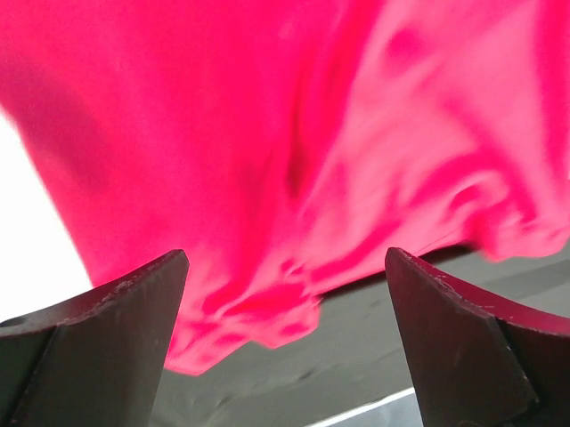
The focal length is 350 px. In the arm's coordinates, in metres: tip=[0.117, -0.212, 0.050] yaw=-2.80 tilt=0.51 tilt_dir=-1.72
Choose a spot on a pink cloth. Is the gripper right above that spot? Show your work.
Pink cloth: at (281, 141)
Where the gripper would land: (267, 224)
Gap right in the picture: about 0.008 m
Gap up in the picture: about 0.042 m
Picture right, in the arm's axes = (cos(yaw), sin(yaw)) = (cos(-2.80), sin(-2.80)) = (-0.942, -0.335)
Picture up, in the arm's axes = (-sin(yaw), cos(yaw)) = (0.335, -0.942)
Move = gap right * picture right + gap up * picture up = 0.008 * (-0.942, -0.335) + 0.042 * (0.335, -0.942) = (0.007, -0.042) m
Target = tip + move = (0.117, -0.212) + (0.007, -0.042) = (0.124, -0.254) m
Distance to move = sqrt(0.007^2 + (-0.042)^2) = 0.043 m
Lined up (within 0.02 m)? 0.043 >= 0.02, so no
